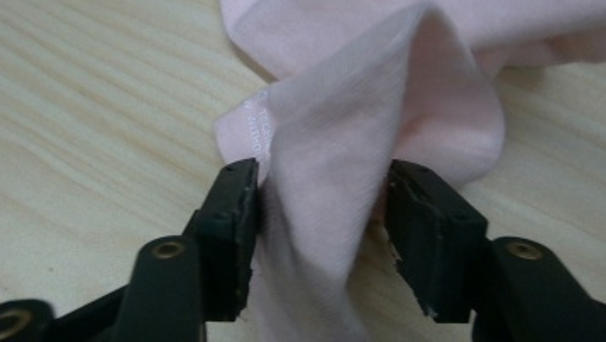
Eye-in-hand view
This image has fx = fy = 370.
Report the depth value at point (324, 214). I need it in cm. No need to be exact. Around 8 cm.
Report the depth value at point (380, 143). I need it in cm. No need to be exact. Around 8 cm.
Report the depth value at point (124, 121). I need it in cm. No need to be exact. Around 13 cm.
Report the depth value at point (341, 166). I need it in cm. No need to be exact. Around 8 cm.
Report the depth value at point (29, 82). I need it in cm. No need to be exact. Around 14 cm.
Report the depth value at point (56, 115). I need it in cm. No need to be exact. Around 14 cm.
